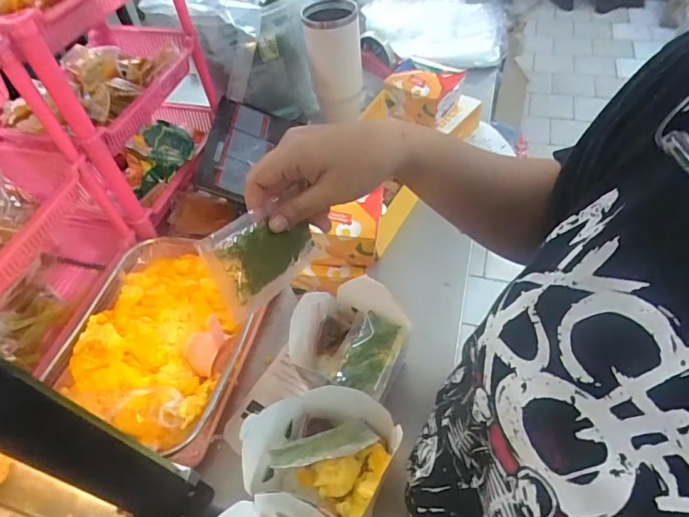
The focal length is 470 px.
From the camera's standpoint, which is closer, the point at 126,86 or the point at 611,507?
the point at 611,507

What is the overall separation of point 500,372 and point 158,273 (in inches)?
19.99

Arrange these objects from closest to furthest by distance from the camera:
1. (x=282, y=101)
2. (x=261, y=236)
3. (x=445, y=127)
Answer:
1. (x=261, y=236)
2. (x=445, y=127)
3. (x=282, y=101)

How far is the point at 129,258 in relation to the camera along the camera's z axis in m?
0.679

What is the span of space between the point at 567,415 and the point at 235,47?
0.820m

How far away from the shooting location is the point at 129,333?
565mm

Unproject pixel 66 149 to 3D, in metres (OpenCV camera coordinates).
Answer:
(-0.342, -0.134, 0.582)

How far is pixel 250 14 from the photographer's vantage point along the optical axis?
0.786m

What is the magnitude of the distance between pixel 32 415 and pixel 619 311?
0.321 meters

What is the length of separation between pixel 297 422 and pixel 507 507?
0.894ft

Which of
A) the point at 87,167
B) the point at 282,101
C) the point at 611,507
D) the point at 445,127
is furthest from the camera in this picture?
the point at 282,101

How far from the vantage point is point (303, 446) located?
44.8 cm

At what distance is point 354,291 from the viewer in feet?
1.811

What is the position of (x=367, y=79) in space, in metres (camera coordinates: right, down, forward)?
(0.044, -0.339, 0.896)

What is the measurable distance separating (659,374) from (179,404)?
0.449 metres

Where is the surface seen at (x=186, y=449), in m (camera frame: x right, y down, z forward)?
(-0.165, 0.199, 0.492)

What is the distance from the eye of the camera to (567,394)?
0.748 feet

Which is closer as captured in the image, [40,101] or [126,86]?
[40,101]

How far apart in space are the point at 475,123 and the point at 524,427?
0.691m

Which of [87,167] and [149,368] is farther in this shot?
[87,167]

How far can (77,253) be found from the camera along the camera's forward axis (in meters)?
0.759

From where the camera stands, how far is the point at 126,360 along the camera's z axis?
0.557 meters

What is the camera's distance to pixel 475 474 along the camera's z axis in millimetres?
310
